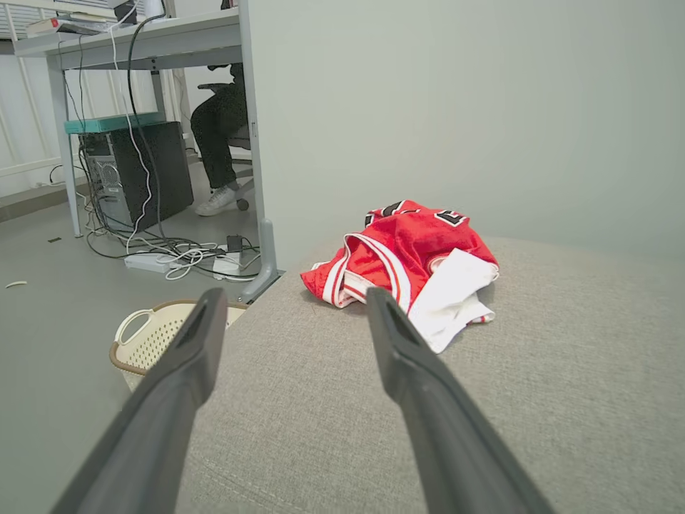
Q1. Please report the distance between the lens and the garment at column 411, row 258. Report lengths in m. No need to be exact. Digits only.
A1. 0.37

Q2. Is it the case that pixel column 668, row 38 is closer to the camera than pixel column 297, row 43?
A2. Yes

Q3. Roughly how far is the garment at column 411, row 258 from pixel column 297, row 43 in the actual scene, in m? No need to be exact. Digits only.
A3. 0.66

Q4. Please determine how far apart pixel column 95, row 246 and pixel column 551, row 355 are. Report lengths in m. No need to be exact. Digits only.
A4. 1.77

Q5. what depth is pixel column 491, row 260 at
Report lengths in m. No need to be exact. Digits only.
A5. 0.38

